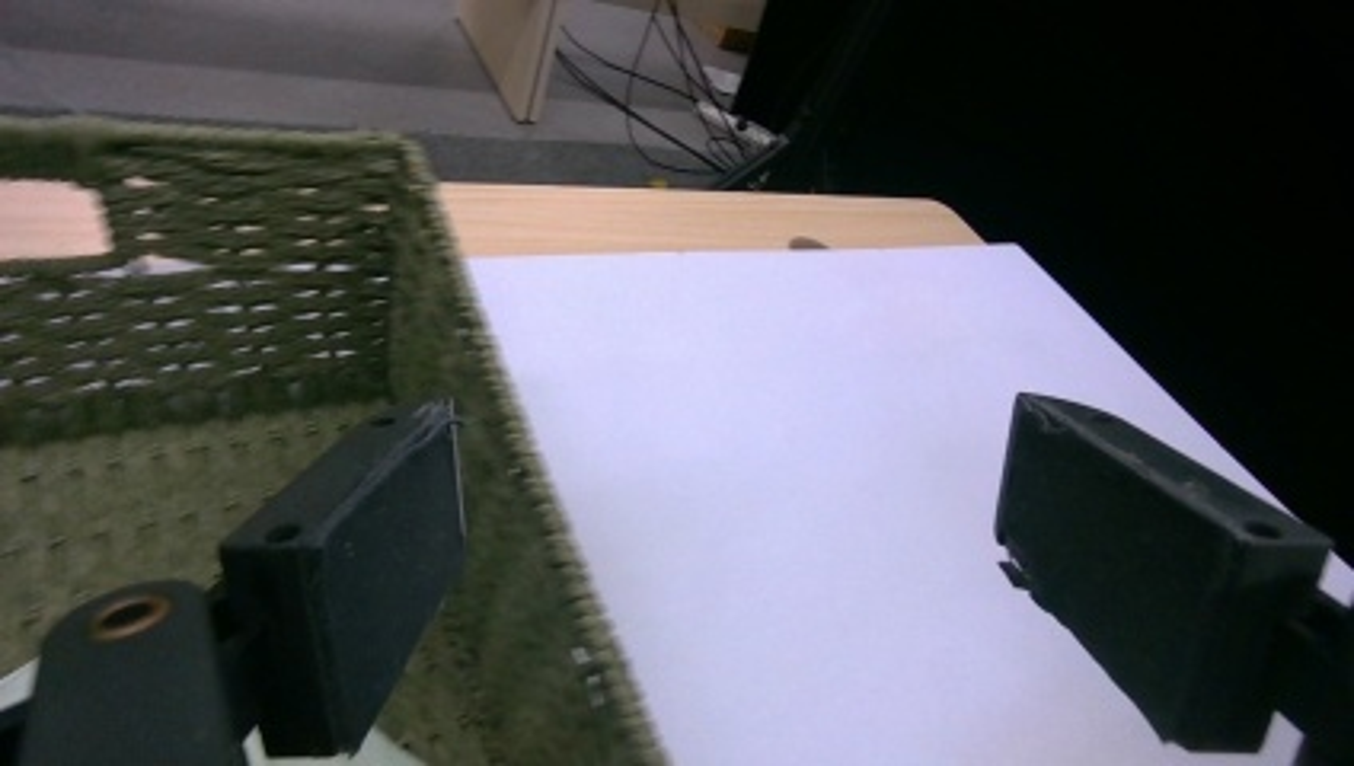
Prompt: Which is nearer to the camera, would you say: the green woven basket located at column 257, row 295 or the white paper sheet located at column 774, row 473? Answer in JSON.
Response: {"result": "green woven basket"}

